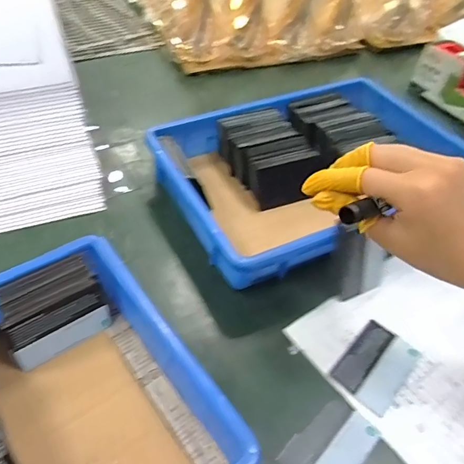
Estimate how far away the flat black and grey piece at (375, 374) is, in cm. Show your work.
Edge pixels: (398, 336), (353, 395)
Real size ≈ 6.9 cm
Size in the image = √((398 - 353)² + (395 - 336)²) = 74 px
Focal length ≈ 420 px
Distance = focal length · real size / size in the image = 420 · 6.9 / 74 = 39.2 cm
